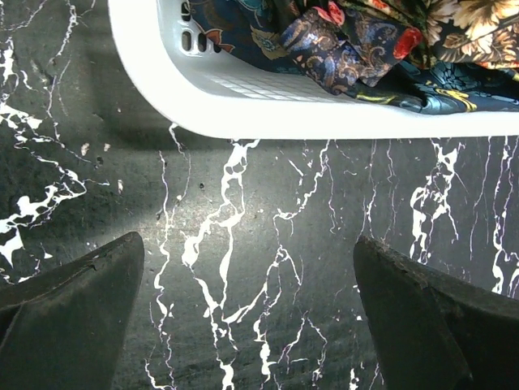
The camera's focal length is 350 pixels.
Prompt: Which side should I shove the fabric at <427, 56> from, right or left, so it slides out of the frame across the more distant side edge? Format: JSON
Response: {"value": "right"}

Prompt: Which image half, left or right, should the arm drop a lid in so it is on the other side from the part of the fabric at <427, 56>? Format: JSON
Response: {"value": "left"}

